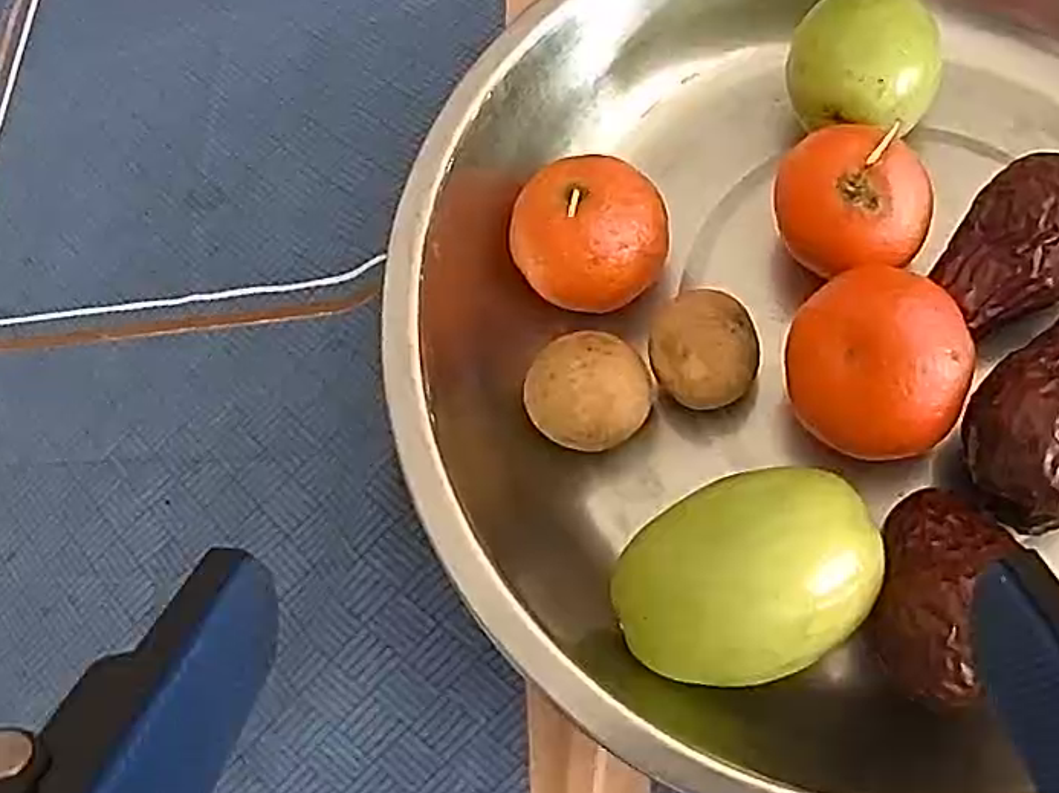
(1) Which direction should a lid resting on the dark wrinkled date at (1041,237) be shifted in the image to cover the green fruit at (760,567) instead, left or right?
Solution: left
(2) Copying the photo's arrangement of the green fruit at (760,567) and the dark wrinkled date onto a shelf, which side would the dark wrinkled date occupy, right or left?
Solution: right
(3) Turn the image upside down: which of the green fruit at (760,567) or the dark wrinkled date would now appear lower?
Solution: the dark wrinkled date
